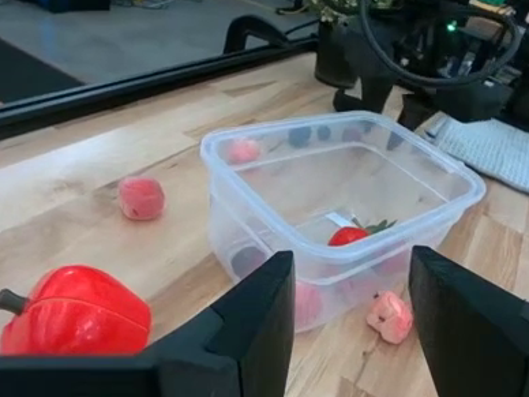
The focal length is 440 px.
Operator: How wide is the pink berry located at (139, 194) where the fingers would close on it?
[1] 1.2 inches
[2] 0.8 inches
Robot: 1
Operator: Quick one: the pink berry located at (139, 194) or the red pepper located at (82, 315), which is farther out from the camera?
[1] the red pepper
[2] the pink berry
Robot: 2
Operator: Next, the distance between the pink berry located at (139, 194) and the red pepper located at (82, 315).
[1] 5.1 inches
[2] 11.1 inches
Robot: 1
